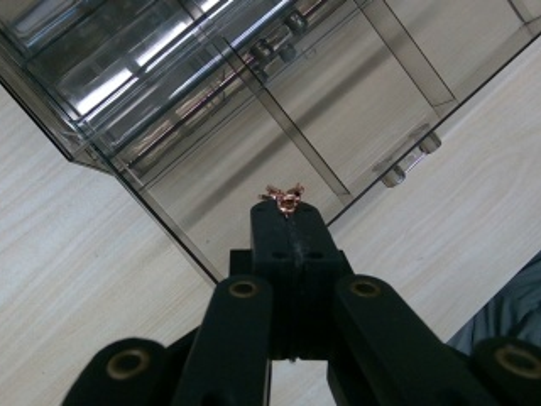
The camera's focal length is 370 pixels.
Operator: Give me the difference in range between point (183, 53) and point (301, 220), the first being farther. I need it in centimetres.
Robot: About 13 cm
Operator: How far away from the viewer does point (97, 312) sit? I need it in centimetres.
Robot: About 23 cm
Operator: Tell me how far into the scene point (163, 178) sits, measured from the camera. I need it in centimetres.
Robot: About 24 cm
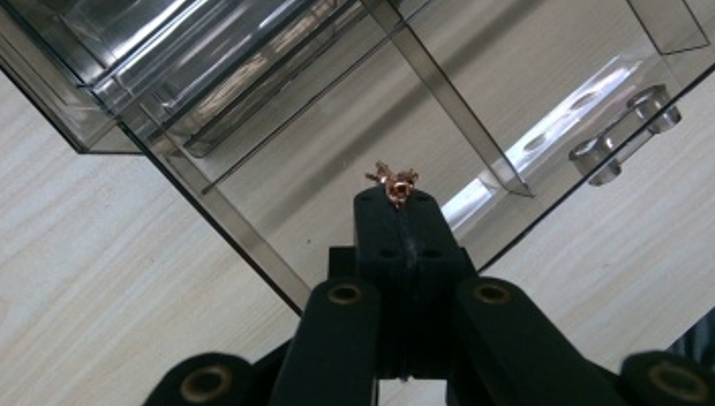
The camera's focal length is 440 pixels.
Operator: How far away from the viewer does point (488, 173) sit? I need it in centimetres.
Robot: About 22 cm
Operator: Tell me how far into the scene point (68, 287) sits, measured from the camera. I need it in centimetres.
Robot: About 20 cm
